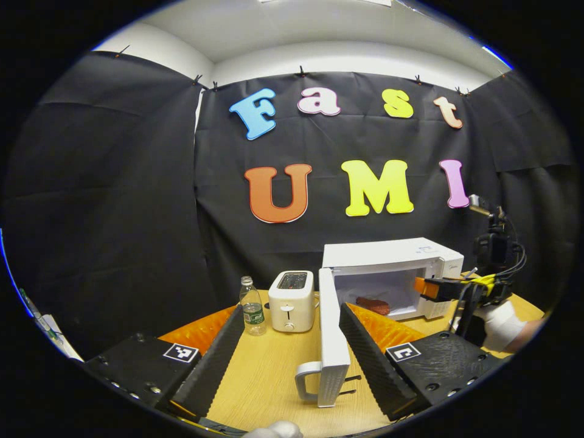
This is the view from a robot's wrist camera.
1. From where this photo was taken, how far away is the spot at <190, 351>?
6.2 cm.
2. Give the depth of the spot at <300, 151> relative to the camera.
85.4 cm.
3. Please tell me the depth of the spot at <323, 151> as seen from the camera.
84.3 cm.
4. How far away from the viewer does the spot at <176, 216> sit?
73.9 cm.
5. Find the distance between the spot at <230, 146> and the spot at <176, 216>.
46.5 cm.
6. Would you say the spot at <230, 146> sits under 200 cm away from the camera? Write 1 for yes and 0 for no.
1
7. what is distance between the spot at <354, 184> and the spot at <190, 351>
87.8 cm.
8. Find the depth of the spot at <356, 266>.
43.0 cm.
